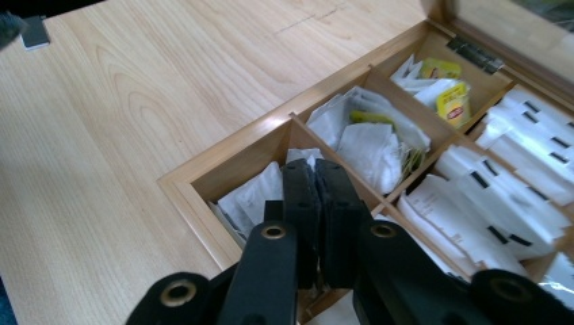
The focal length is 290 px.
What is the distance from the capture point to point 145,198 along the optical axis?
0.214 m

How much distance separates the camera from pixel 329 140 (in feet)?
0.640

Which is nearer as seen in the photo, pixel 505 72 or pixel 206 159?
pixel 206 159

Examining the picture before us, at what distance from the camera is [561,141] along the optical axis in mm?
185

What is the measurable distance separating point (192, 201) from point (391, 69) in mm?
163

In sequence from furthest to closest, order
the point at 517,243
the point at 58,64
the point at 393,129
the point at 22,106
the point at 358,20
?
the point at 358,20, the point at 58,64, the point at 22,106, the point at 393,129, the point at 517,243

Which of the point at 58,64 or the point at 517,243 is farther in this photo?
the point at 58,64

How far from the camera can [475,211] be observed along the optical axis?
0.482 feet

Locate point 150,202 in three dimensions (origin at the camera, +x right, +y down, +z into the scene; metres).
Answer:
(-0.098, 0.028, 0.213)

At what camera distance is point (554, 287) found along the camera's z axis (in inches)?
5.33

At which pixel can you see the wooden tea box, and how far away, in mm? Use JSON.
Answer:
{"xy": [203, 178], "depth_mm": 146}

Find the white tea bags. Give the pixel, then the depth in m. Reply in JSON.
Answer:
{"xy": [253, 197], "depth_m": 0.161}

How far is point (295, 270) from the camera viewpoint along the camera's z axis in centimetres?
6.0

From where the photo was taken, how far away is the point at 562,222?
14.4 cm

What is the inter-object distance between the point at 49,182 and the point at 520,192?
30.2 cm

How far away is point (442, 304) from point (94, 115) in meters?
0.282

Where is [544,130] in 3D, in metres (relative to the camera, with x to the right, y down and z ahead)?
(0.168, -0.021, 0.190)

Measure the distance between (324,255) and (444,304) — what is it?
35 mm

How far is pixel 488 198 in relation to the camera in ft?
0.487
